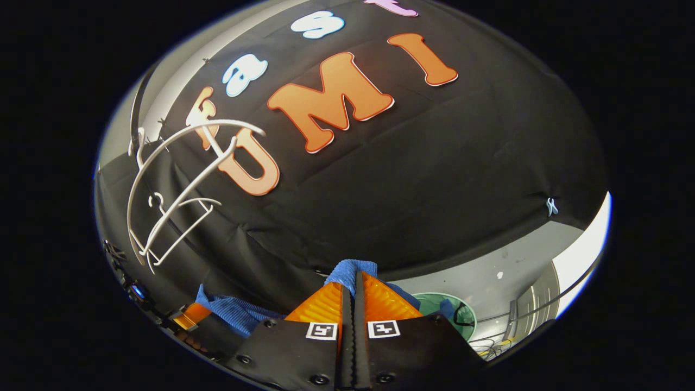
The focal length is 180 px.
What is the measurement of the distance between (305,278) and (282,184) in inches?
28.08

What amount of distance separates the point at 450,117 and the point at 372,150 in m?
0.334

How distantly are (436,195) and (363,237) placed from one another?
41.2cm

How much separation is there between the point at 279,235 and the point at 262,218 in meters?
0.157

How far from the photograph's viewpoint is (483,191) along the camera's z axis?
632 mm

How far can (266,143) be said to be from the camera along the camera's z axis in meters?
0.589

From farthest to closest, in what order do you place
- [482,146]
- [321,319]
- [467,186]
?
[467,186], [482,146], [321,319]

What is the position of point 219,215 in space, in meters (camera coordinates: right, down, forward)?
(-0.761, 0.105, 0.820)

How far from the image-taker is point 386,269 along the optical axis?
3.366 feet

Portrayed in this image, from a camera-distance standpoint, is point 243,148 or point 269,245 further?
point 269,245

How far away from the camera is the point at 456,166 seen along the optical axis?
59.0 centimetres

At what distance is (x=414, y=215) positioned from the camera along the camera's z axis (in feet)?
2.449

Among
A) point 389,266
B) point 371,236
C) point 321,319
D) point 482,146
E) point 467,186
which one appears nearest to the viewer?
point 321,319

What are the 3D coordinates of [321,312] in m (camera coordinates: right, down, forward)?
(-0.016, 0.076, 0.083)

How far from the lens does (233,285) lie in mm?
775

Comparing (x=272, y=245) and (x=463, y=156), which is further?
(x=272, y=245)

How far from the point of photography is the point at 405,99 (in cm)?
47.8

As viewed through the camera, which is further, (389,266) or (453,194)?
(389,266)

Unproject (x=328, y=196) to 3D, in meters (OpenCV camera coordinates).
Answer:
(-0.084, -0.016, 0.712)

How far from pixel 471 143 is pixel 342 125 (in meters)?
0.501

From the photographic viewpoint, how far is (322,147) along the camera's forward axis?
1.956 ft

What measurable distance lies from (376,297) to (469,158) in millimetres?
708

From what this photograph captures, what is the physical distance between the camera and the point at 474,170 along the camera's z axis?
0.586 m
